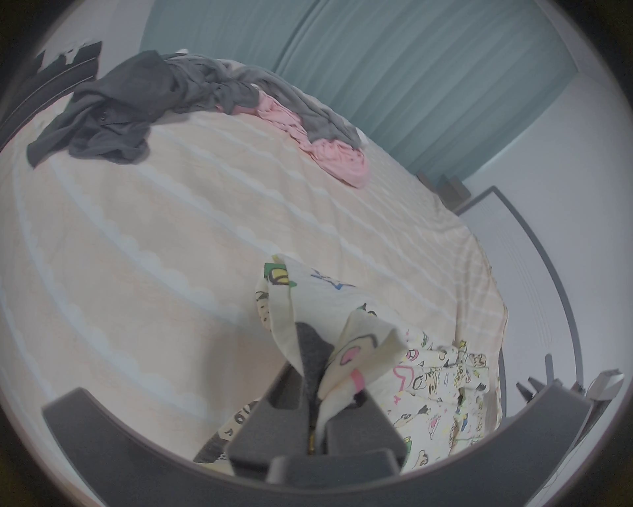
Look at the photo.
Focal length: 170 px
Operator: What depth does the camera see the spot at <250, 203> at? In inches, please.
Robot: 7.7 inches
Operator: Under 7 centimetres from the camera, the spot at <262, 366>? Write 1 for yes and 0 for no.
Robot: 0
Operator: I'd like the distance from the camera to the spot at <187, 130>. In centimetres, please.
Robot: 19.5 centimetres
